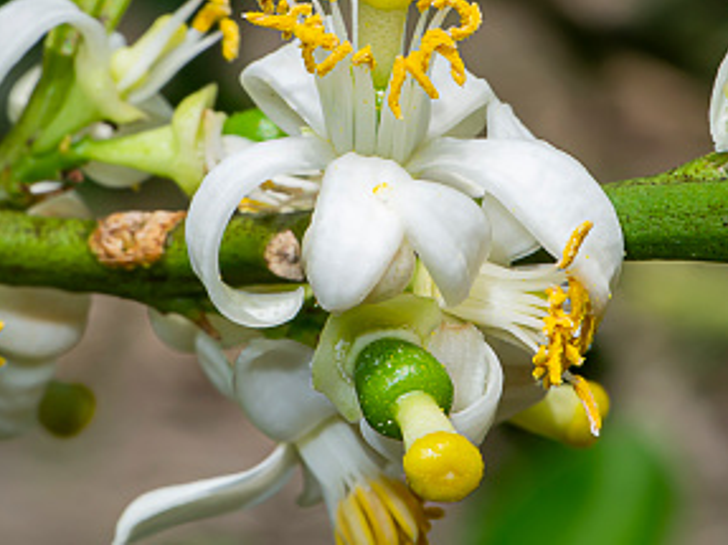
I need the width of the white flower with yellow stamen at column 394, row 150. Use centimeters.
2.1cm.
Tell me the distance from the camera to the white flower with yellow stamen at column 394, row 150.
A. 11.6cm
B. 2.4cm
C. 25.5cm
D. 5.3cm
A
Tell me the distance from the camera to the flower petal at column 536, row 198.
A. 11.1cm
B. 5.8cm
A
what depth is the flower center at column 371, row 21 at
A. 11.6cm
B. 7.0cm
A
